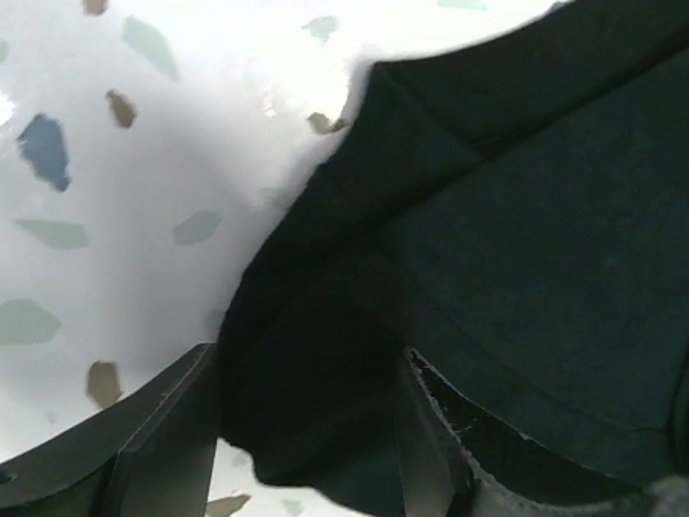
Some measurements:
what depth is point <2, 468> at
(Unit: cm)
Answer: Measured from the camera, point <2, 468> is 7.7 cm away.
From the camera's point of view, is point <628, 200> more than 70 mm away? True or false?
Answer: true
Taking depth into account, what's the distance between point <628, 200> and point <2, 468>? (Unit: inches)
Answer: The 3D distance between point <628, 200> and point <2, 468> comes to 6.0 in.
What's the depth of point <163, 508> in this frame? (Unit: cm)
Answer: From the lens, point <163, 508> is about 9.5 cm away.
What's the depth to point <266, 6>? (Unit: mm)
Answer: The camera is separated from point <266, 6> by 126 mm.
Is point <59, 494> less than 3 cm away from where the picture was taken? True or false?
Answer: false
